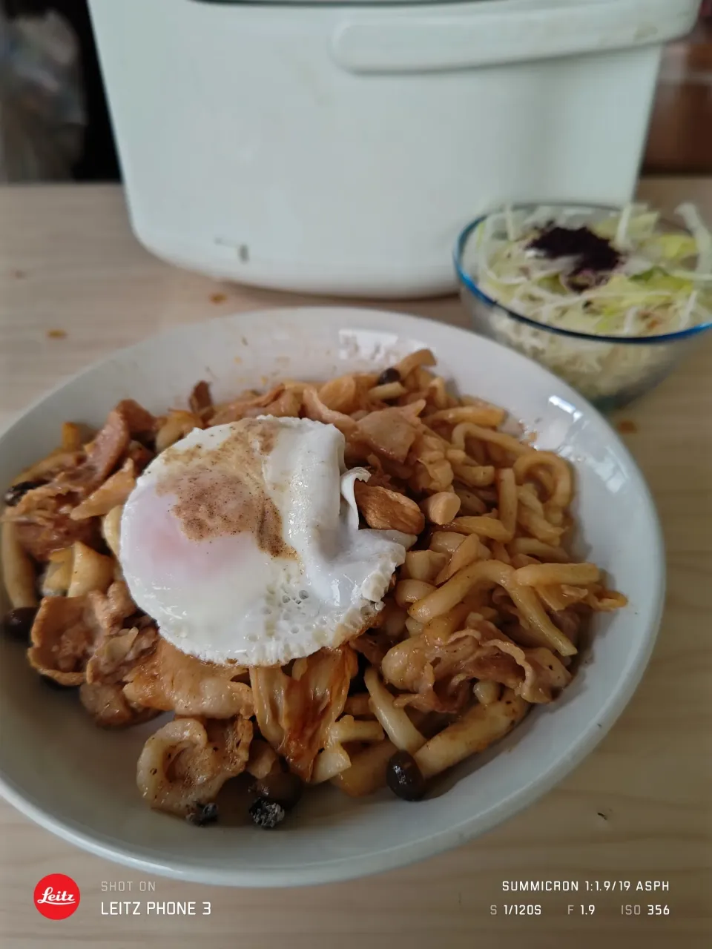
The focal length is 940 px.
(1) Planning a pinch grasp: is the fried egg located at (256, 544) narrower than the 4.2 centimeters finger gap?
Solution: Nope
